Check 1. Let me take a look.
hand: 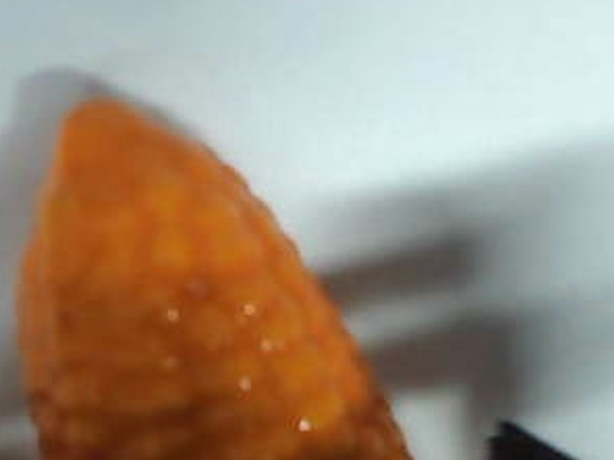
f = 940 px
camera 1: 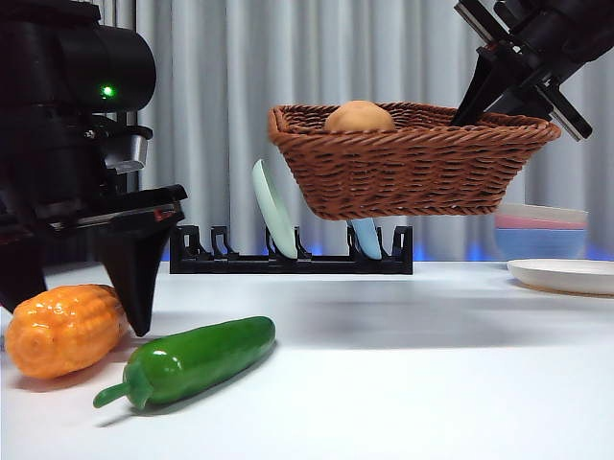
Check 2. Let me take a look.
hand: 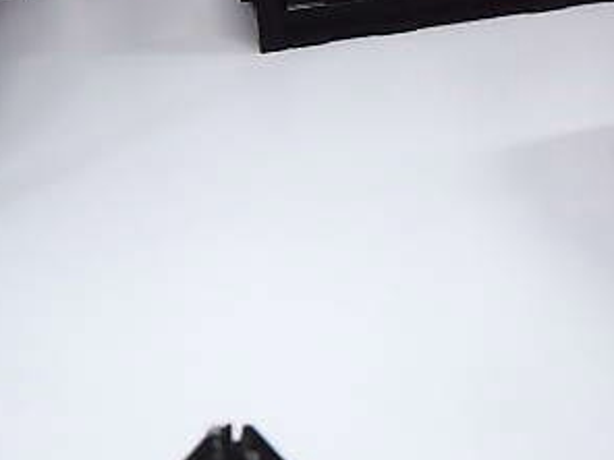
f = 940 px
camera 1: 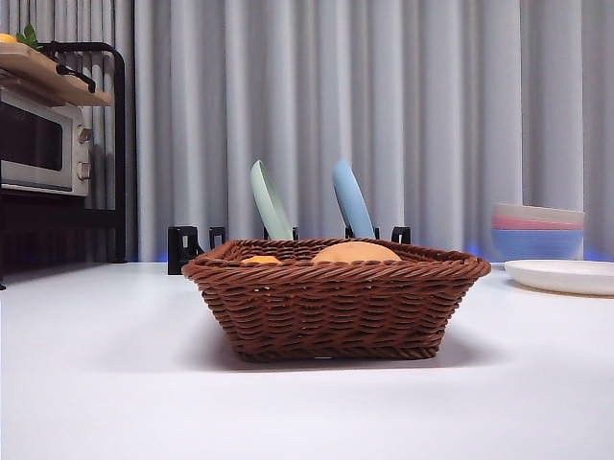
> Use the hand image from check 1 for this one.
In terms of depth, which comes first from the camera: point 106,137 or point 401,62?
Point 106,137 is closest.
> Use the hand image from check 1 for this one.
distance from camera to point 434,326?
Around 14.7 centimetres.
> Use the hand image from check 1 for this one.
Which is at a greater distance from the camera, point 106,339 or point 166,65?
Point 166,65, it's more distant.
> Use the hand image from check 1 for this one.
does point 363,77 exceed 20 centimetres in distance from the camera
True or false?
False.
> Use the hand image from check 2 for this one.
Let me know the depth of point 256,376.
Its depth is about 31.0 centimetres.
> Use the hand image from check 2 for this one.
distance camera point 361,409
I'd say 29.3 centimetres.
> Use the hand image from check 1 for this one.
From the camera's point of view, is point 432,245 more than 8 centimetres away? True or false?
True.
